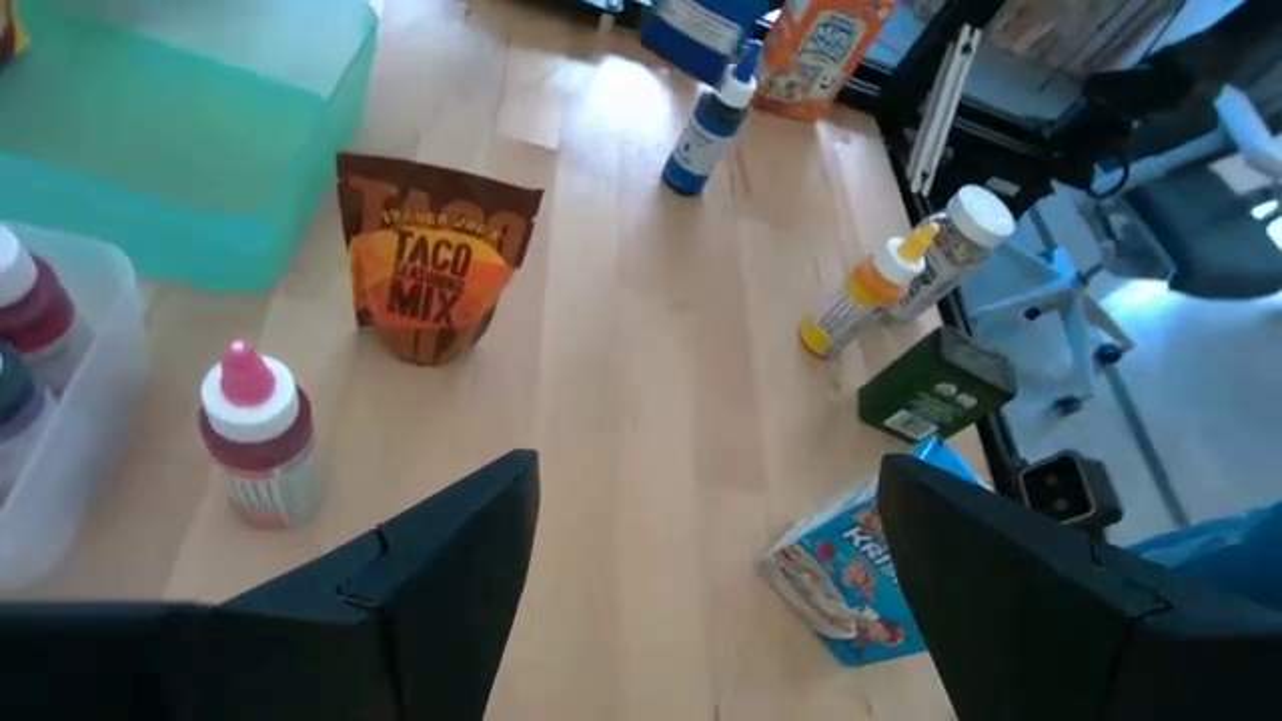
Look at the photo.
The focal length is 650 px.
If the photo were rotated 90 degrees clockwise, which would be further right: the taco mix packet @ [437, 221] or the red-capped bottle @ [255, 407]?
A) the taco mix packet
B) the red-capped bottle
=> A
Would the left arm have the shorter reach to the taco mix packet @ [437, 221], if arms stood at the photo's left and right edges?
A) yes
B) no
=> A
